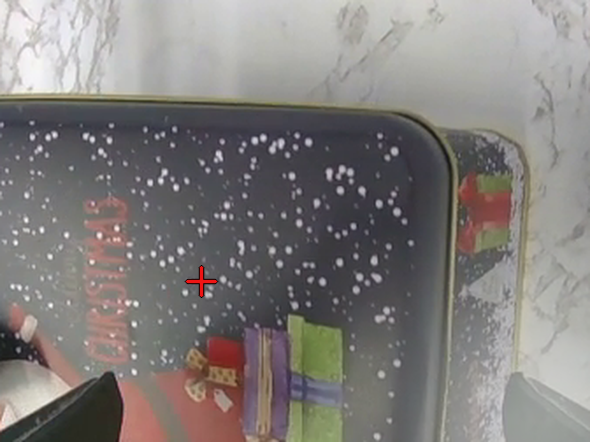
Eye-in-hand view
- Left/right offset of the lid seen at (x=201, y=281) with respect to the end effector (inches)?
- 1.0 inches left
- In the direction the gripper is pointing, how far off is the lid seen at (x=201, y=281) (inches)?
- ~0.9 inches
